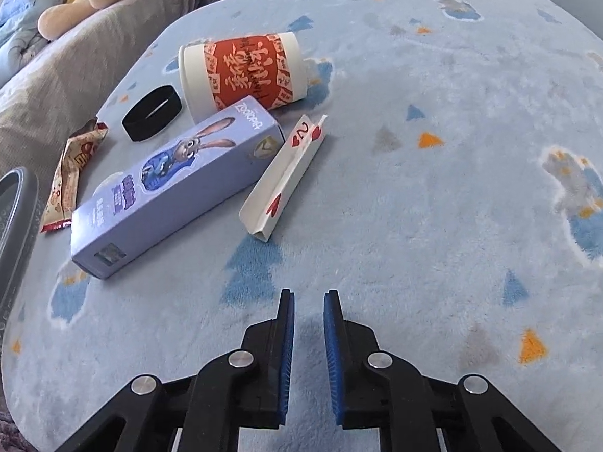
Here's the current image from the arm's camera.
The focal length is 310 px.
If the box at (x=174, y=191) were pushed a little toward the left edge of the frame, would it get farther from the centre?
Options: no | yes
yes

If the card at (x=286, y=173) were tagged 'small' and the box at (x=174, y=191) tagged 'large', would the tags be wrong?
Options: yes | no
no

